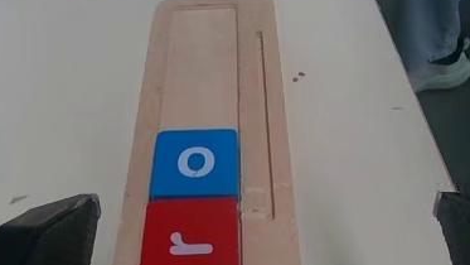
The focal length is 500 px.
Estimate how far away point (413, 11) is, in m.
1.07
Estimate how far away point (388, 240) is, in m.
0.17
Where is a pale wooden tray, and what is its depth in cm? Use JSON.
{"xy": [212, 73], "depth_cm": 22.2}
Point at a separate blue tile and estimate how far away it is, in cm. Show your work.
Location: (195, 163)
Edges: (153, 164), (238, 163)
Size in the image = sqrt((238 - 153)^2 + (164 - 163)^2) = 85 px
Physical size ≈ 3.1 cm
Distance from the camera = focal length * physical size / size in the image = 500 * 3.1 / 85 = 18.2 cm
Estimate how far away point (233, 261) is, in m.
0.16
